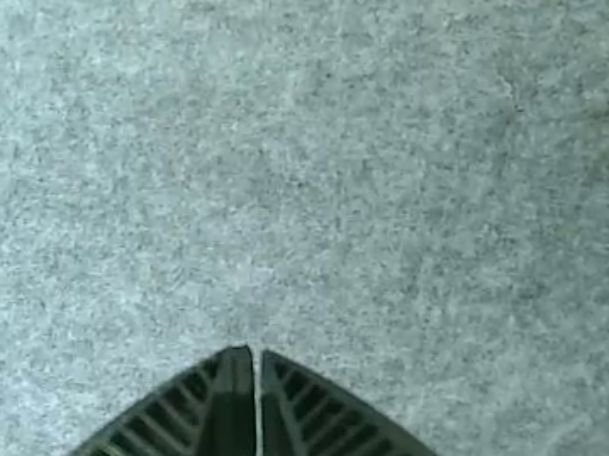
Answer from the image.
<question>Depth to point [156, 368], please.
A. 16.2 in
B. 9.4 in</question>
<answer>B</answer>
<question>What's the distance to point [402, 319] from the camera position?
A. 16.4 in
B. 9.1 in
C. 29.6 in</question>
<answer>B</answer>
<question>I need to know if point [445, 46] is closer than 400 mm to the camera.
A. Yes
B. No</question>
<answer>A</answer>
